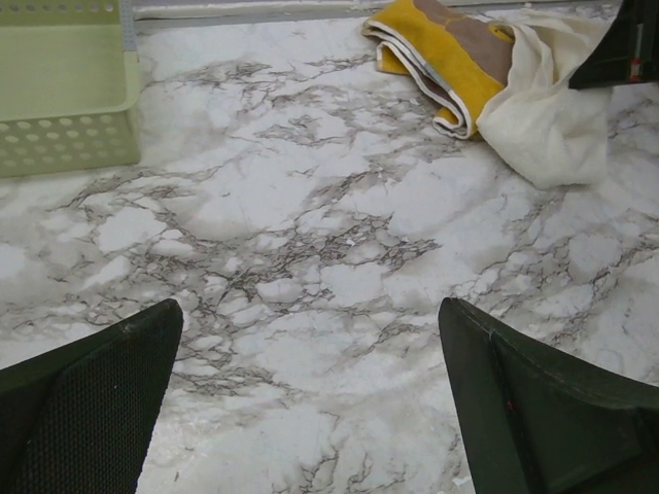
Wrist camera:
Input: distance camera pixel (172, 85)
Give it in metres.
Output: approx. 0.475 m
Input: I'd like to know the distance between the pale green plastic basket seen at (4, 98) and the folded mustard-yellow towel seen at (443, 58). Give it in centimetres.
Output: approx. 45.1 cm
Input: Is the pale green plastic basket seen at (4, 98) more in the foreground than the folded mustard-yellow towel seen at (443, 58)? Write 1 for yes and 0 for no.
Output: 1
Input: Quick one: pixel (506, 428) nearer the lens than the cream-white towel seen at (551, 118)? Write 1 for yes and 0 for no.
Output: 1
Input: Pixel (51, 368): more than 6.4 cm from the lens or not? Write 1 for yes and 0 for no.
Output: 1
